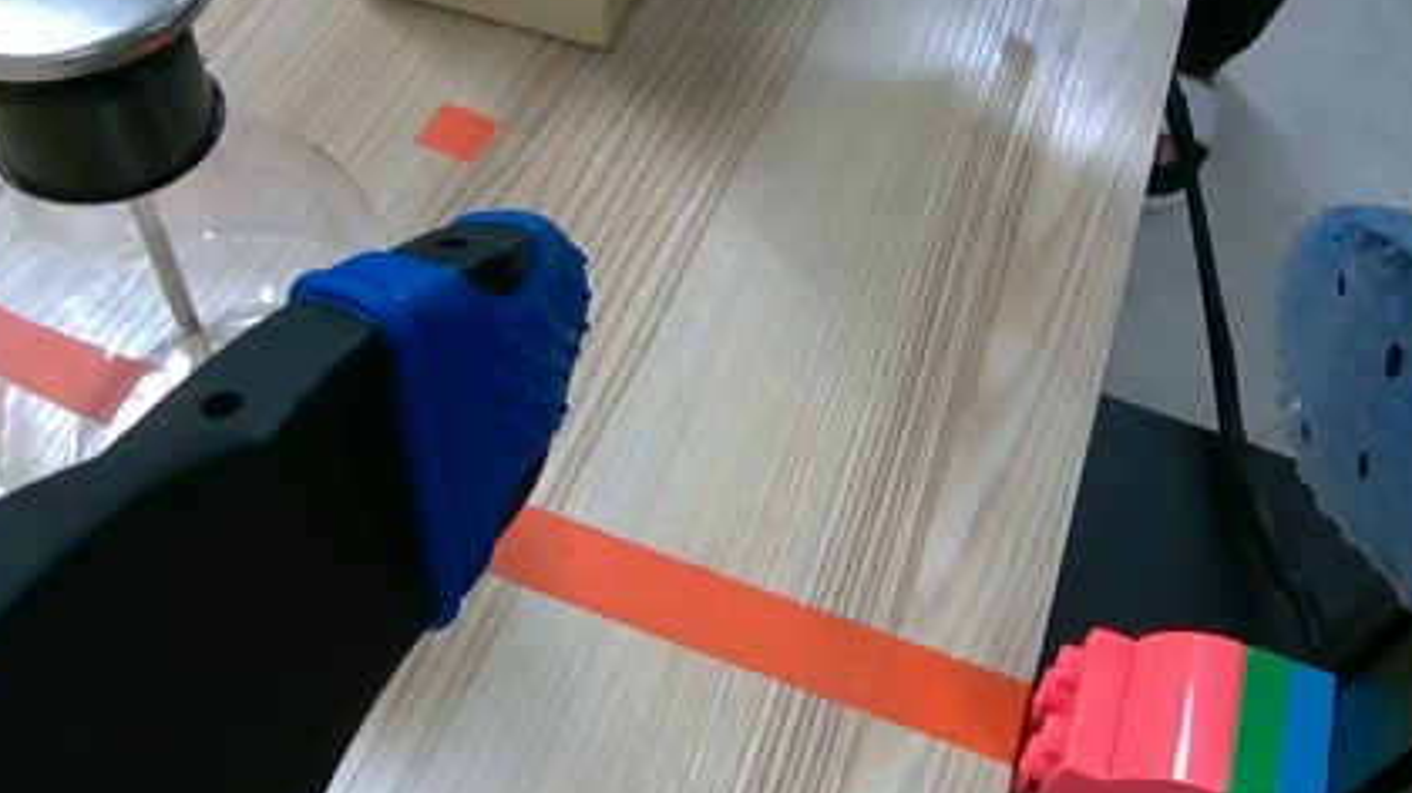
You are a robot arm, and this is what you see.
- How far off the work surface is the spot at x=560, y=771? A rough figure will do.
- About 0in
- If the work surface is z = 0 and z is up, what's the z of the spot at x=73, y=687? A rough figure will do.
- About 9in
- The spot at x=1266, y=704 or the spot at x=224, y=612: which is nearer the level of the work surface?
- The spot at x=1266, y=704
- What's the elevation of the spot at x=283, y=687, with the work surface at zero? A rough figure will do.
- About 8in
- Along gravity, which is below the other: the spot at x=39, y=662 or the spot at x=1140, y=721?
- The spot at x=1140, y=721
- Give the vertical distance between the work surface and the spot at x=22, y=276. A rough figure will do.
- About 4in
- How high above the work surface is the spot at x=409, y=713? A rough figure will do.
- About 0in
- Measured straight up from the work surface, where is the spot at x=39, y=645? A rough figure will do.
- About 9in
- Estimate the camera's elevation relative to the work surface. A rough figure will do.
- About 12in
